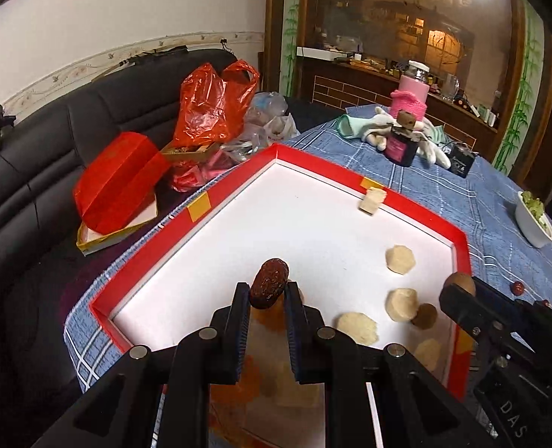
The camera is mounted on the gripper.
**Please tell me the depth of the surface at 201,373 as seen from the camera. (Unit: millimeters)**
57

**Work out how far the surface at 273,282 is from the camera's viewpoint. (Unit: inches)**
4.5

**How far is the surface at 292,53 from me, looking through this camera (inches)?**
49.0

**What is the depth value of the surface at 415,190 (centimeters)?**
30.0

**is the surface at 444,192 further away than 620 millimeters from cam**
No

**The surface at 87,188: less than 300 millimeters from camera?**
No

